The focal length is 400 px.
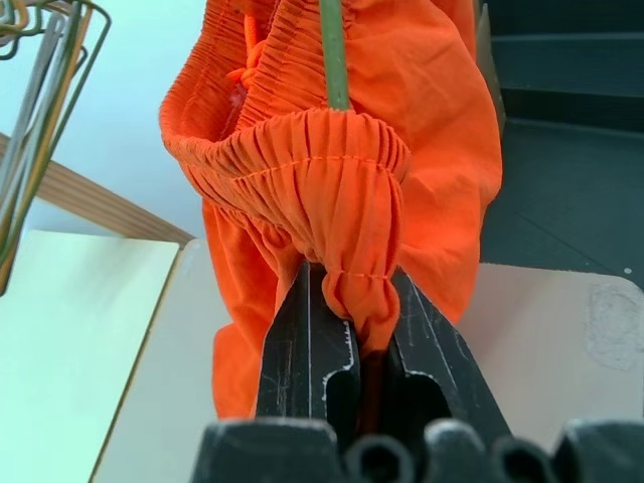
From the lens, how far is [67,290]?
0.565 metres

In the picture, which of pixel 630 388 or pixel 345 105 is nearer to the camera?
pixel 345 105

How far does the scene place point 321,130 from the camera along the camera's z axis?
0.217 feet

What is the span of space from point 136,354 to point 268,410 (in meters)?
0.437

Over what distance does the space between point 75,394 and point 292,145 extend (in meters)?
0.515

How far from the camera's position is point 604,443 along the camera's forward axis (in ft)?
0.146

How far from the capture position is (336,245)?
6.4 centimetres

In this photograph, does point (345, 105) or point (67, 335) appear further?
point (67, 335)

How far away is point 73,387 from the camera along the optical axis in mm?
463

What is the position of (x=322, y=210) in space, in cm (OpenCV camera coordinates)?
(0.1, -0.5, 6.5)

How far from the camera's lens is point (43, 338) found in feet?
1.787

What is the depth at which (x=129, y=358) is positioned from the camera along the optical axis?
1.435ft

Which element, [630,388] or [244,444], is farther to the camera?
[630,388]

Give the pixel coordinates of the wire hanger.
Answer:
[332, 56]

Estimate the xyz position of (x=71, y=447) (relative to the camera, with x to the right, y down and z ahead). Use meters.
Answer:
(-0.262, 0.221, 0.420)

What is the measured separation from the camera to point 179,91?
13.8 cm

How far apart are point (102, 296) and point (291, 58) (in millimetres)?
506

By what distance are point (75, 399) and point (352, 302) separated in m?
0.513
